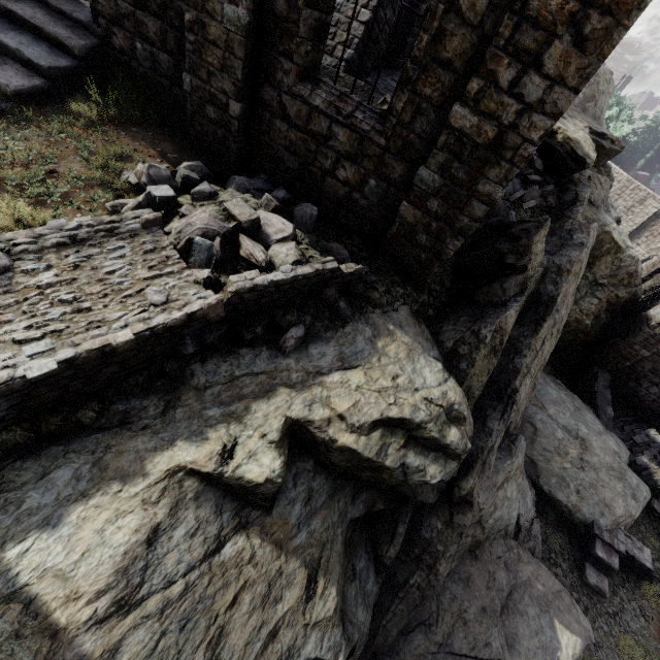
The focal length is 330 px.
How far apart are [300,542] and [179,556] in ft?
5.47

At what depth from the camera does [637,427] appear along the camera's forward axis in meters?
17.3

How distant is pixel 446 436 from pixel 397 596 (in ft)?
11.3

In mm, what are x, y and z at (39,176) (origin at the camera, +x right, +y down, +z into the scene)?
(-4790, -2527, 5445)

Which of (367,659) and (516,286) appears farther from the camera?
(516,286)

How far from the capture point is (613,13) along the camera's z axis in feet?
12.1

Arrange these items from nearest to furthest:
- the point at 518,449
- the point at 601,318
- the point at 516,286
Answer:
the point at 516,286, the point at 518,449, the point at 601,318

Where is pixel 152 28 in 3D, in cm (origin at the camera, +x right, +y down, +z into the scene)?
(-353, -598, 654)

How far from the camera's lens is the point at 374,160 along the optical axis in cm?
618

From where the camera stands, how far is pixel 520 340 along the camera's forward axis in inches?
353

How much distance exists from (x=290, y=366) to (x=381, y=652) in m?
6.02

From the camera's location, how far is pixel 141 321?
12.7 feet

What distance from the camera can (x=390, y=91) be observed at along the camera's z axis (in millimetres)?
11078

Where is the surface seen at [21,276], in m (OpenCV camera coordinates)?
(-3.54, -0.61, 3.78)

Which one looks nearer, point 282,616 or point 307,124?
point 282,616

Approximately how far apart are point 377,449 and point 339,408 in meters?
0.87

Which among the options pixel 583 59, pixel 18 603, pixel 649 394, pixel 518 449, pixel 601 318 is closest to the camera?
pixel 18 603

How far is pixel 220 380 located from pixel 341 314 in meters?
2.34

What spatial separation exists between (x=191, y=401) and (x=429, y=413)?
12.1 ft

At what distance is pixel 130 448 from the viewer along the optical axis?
384cm

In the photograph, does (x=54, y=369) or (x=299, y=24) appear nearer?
(x=54, y=369)

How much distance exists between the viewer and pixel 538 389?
1441cm

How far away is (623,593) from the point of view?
1156cm
